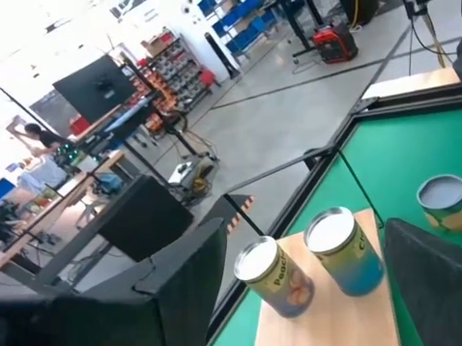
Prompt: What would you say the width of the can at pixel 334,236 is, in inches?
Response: Approximately 2.4 inches.

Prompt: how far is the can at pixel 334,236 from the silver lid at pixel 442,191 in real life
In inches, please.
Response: Straight line: 7.2 inches.

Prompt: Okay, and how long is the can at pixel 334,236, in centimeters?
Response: It's about 11.3 centimeters long.

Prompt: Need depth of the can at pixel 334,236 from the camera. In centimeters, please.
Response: About 35.9 centimeters.

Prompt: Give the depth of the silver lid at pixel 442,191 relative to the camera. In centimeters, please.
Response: Roughly 43.0 centimeters.

